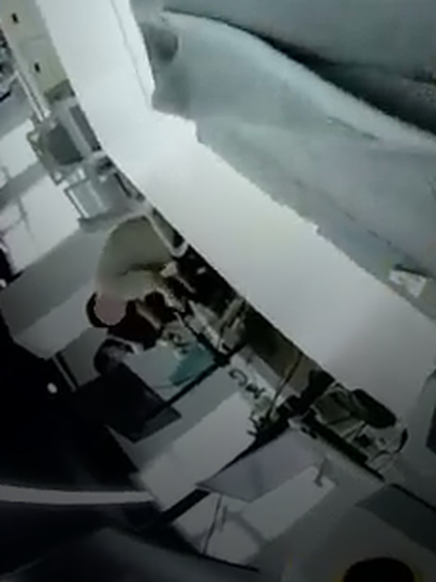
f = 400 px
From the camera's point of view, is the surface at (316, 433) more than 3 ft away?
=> no
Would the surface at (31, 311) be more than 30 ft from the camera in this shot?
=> no
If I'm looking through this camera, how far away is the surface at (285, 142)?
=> roughly 1.0 ft
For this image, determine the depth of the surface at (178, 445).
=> roughly 14.3 ft
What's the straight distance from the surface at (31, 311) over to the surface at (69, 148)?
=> roughly 7.0 ft
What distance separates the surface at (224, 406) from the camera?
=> roughly 14.5 ft
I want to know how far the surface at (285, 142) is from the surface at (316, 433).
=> roughly 2.1 ft
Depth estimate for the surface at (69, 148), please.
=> roughly 8.3 ft
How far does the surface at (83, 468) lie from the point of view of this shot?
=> roughly 12.5 ft
